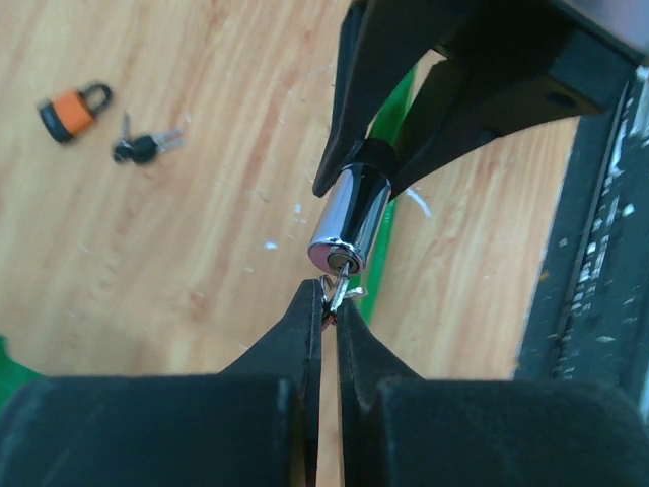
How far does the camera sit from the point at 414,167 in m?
0.165

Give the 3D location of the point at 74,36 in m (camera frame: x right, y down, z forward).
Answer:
(-0.276, -0.229, 0.489)

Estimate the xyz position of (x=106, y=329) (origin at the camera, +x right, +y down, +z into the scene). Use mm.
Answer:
(-205, 81, 415)

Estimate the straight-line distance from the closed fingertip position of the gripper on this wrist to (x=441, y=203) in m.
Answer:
0.251

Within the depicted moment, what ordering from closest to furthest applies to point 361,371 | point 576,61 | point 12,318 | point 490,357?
point 361,371 < point 576,61 < point 490,357 < point 12,318

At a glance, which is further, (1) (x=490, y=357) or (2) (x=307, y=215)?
(2) (x=307, y=215)

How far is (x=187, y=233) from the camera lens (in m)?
0.416

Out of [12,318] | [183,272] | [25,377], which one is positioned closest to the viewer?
[25,377]

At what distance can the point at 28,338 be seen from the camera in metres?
0.430

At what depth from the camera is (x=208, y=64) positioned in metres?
0.447

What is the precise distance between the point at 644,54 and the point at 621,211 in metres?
0.290

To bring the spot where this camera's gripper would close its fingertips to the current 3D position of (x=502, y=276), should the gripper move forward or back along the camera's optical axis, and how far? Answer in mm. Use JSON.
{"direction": "forward", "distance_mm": 204}

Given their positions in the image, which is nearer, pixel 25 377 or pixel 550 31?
pixel 550 31

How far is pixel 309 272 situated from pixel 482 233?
0.150 metres

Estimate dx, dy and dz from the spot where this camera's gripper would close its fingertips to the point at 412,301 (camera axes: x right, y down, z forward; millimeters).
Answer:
(70, 29, 214)

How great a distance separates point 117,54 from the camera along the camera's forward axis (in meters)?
0.473

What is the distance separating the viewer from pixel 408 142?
0.165 m

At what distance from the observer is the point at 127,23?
478mm

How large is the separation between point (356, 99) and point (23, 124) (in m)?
0.485

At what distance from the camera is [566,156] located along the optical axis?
1.181ft

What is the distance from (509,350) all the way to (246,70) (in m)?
0.353

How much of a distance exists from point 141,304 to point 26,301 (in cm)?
12.7

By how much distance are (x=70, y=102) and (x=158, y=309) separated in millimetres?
233

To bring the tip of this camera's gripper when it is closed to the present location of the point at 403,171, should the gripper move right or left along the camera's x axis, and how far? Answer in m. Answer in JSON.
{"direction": "right", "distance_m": 0.027}

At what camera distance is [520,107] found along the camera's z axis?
0.399 feet

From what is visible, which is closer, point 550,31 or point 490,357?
point 550,31

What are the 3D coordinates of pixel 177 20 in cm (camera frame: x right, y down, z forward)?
(-15.4, -23.4, 46.5)
